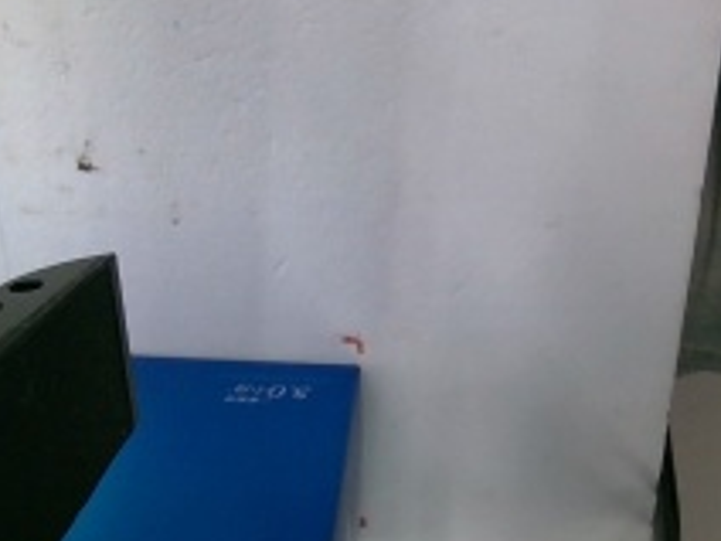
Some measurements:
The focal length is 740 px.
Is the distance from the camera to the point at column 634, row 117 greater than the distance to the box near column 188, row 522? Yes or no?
yes
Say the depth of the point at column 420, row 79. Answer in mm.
294 mm or so.
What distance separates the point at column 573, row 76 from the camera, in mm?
Depth: 288 mm.
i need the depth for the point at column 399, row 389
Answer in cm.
Maybe 33.7 cm.
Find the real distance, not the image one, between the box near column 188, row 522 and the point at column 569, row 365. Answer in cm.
Approximately 17.9 cm.
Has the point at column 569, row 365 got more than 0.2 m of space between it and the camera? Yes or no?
yes
